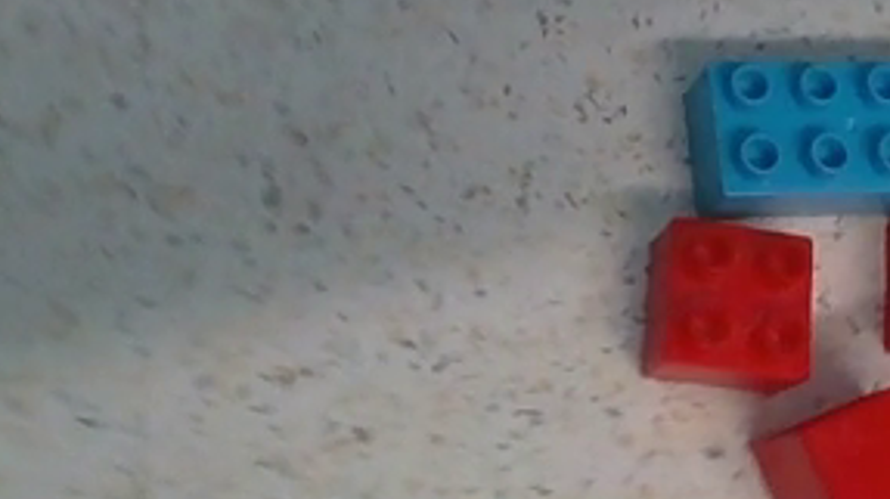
The true width of the red lego at x=730, y=299 is 3.4 centimeters.
Going straight from the red two-by-two brick at x=876, y=457 to the blue lego at x=792, y=137 covers 7.1 centimeters.
The camera is separated from the red lego at x=730, y=299 by 25.2 centimeters.
The camera's distance to the blue lego at x=792, y=137 comes out to 26.7 centimeters.
